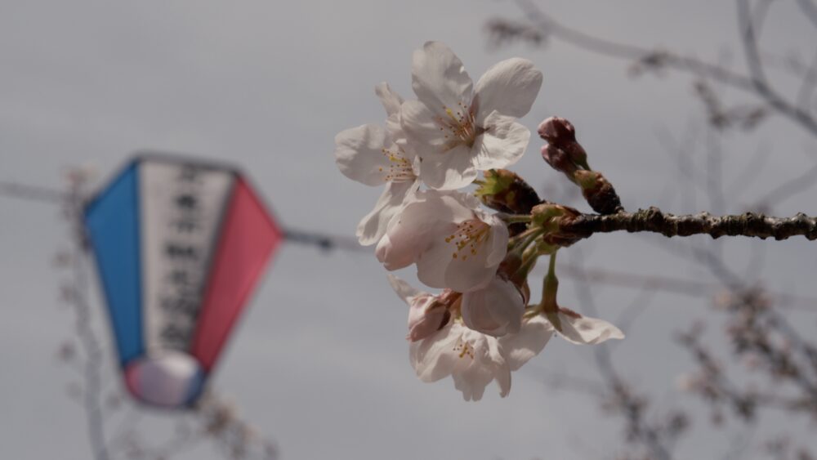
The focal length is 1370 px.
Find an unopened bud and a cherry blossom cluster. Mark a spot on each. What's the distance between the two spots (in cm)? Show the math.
Unopened bud: at (506, 192), depth ≈ 30.1 cm
Cherry blossom cluster: at (460, 221), depth ≈ 27.9 cm
Offset across the image ≈ 1.3 cm
Depth offset = 30.1 - 27.9 = 2.2 cm
Total distance = sqrt(offset across the image^2 + depth offset^2) = sqrt(1.3^2 + 2.2^2) = 2.6 cm
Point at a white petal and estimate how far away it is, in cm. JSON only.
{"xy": [420, 227], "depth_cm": 28.1}
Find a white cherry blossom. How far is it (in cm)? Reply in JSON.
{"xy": [379, 165], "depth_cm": 31.2}
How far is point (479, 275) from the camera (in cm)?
27.7
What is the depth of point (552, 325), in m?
0.316
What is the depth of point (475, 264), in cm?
27.8
